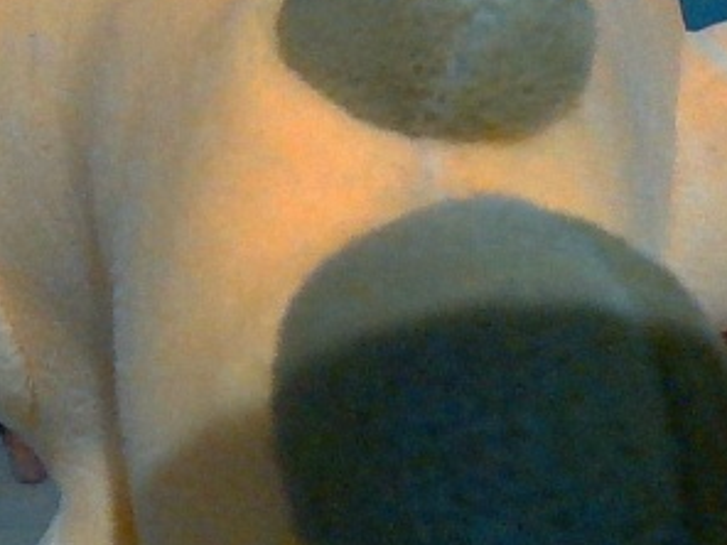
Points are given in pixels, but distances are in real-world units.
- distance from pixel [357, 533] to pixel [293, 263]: 1.6 centimetres
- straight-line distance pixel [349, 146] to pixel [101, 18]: 3.3 centimetres
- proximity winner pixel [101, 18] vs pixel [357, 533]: Pixel [357, 533]
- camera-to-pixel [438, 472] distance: 5.7 centimetres
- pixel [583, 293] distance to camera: 6.1 centimetres
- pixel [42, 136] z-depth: 8.8 centimetres
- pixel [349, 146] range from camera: 6.2 centimetres
